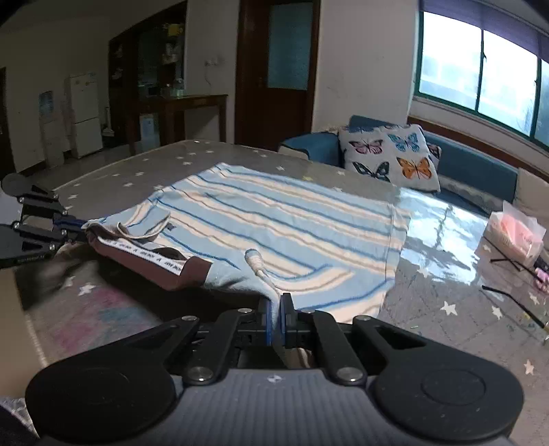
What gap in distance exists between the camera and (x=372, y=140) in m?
1.46

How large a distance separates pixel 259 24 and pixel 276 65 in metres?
0.50

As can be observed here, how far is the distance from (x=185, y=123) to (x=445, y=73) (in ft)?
9.81

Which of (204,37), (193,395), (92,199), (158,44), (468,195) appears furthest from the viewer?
(158,44)

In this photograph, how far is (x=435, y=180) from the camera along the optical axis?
51.85 inches

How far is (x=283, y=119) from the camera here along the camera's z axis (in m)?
2.31

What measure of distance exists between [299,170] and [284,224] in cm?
27.9

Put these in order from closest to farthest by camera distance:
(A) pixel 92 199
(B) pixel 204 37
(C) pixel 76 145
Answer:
1. (A) pixel 92 199
2. (B) pixel 204 37
3. (C) pixel 76 145

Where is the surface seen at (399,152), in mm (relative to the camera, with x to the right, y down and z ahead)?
(777, -532, 1374)

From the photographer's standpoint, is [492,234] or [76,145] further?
[76,145]

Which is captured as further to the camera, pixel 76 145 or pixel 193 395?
pixel 76 145

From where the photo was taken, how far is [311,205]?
0.41m

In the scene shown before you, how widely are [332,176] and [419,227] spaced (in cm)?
24.8

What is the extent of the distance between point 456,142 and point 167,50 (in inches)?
138.85

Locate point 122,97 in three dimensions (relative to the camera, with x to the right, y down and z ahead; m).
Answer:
(-2.597, -2.435, 3.345)

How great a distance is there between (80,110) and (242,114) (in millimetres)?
2806

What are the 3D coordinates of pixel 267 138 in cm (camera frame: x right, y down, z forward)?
(-6.6, -103.2, 249.8)

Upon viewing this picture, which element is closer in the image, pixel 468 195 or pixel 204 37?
pixel 468 195

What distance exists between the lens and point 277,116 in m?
2.34

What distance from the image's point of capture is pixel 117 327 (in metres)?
0.20

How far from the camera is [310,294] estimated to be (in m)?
0.25

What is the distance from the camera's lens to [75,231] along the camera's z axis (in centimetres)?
23.5

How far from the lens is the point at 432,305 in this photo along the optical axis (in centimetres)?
24.9
